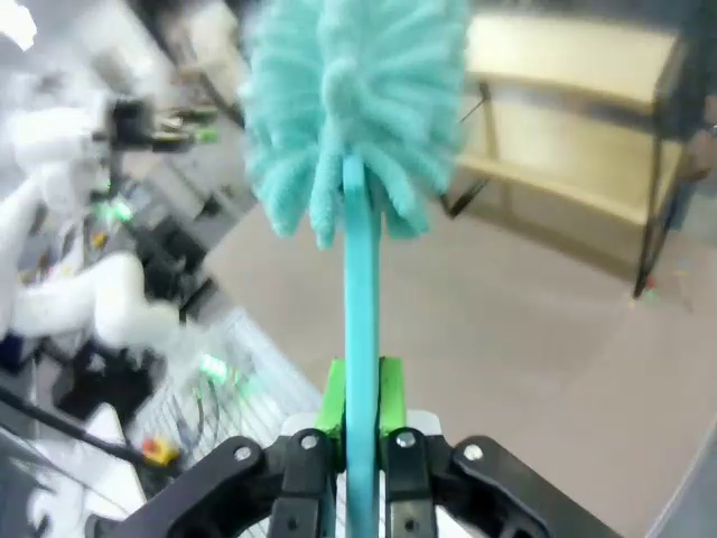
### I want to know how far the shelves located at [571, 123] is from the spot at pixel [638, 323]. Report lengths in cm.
34.3 cm.

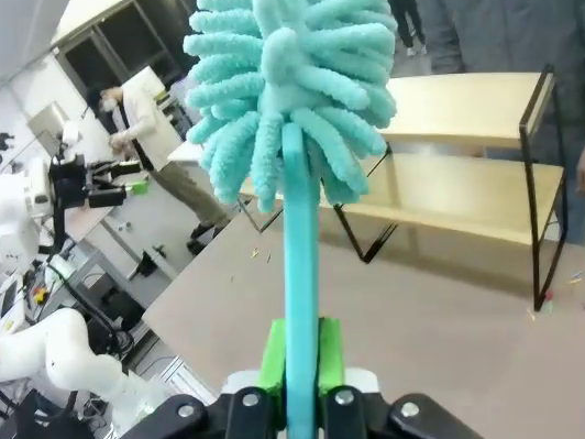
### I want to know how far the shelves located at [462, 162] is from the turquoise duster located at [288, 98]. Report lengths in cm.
69.2 cm.

